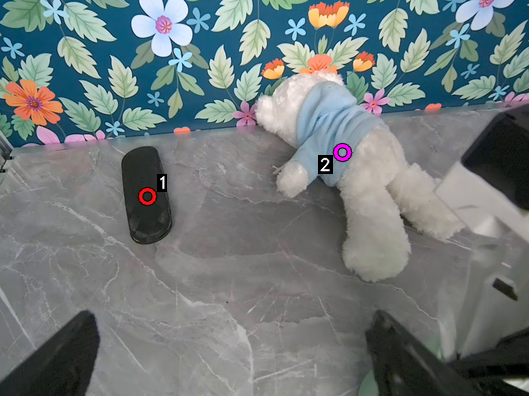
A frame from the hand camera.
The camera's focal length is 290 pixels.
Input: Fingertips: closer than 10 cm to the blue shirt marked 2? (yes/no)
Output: no
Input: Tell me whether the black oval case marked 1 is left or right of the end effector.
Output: Hmm, left.
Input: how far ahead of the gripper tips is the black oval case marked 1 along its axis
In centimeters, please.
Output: Around 28.0 cm to go.
